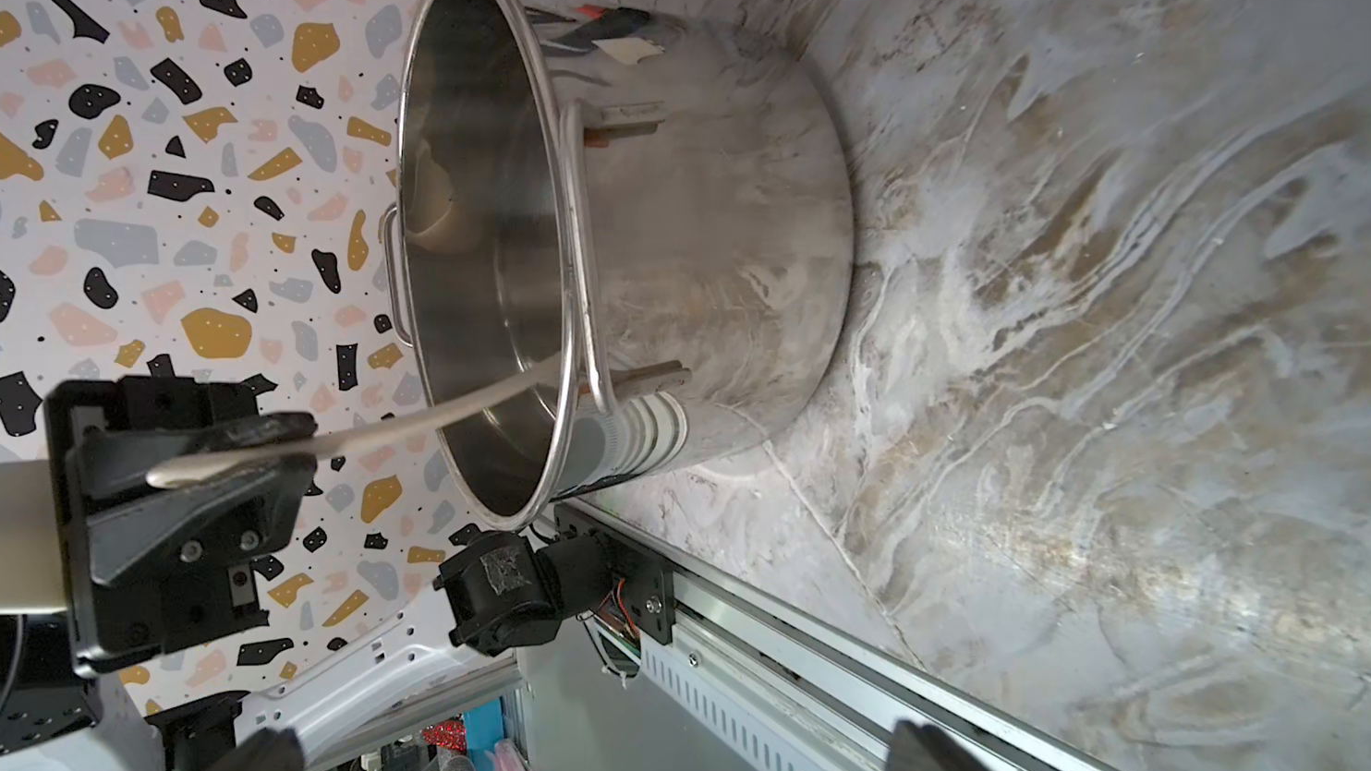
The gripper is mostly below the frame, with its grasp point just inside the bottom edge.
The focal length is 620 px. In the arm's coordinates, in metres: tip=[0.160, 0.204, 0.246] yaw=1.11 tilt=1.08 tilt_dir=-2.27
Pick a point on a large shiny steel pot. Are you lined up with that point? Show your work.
Large shiny steel pot: at (726, 238)
Spot straight below the gripper: (1228, 478)
Error right in the picture ≈ -0.149 m
Error up in the picture ≈ 0.069 m
Picture right, in the arm's axes = (cos(yaw), sin(yaw)) = (cos(1.11), sin(1.11)) = (0.445, 0.896)
Picture up, in the arm's axes = (-sin(yaw), cos(yaw)) = (-0.896, 0.445)
Move = error right × picture right + error up × picture up = -0.149 × (0.445, 0.896) + 0.069 × (-0.896, 0.445) = (-0.128, -0.103) m
Goal = tip + move = (0.160, 0.204) + (-0.128, -0.103) = (0.032, 0.101) m
Length of the move = √((-0.128)² + (-0.103)²) = 0.164 m
Lined up (within 0.02 m)? 0.164 ≥ 0.02, so no
